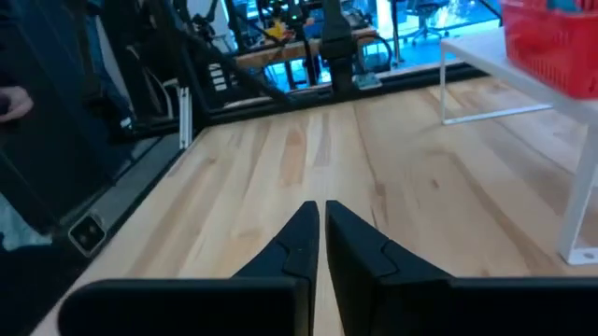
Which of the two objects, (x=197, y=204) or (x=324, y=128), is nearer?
(x=197, y=204)

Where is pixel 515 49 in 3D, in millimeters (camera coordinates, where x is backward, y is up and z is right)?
(-280, 110, 203)

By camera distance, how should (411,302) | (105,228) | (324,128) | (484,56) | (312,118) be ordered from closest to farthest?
(411,302) → (484,56) → (105,228) → (324,128) → (312,118)

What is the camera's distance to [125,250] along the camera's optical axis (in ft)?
1.31

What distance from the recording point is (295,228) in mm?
82

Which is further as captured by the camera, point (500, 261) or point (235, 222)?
point (235, 222)

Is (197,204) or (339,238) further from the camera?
(197,204)

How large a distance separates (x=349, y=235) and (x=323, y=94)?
673mm

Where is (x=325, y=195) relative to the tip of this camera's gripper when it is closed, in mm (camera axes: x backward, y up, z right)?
(-299, -19, 27)

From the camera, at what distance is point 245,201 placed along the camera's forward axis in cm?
43.9

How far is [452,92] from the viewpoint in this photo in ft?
2.03

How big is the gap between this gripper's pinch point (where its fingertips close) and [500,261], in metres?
0.24

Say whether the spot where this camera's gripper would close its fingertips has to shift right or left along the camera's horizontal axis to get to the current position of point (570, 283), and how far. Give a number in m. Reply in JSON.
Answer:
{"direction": "right", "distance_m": 0.022}

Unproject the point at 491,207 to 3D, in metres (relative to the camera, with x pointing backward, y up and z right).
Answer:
(-0.325, -0.044, 0.208)

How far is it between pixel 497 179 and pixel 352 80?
1.421 feet

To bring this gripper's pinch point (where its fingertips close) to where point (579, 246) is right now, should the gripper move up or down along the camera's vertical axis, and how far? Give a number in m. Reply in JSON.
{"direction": "down", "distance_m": 0.051}

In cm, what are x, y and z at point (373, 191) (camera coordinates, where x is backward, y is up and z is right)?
(-39.4, -3.2, 9.8)

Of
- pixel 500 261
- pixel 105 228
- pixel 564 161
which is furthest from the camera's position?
pixel 105 228

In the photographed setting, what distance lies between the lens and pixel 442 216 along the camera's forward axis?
0.33 metres

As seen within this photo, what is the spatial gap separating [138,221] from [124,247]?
5.6 cm

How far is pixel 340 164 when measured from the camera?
47.0 cm

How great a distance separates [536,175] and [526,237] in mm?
109

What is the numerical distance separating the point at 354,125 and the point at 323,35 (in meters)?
0.22

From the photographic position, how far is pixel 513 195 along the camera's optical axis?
1.091 ft

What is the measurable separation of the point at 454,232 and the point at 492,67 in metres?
0.17

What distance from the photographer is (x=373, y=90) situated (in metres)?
0.69

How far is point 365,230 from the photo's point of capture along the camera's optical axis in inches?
3.21
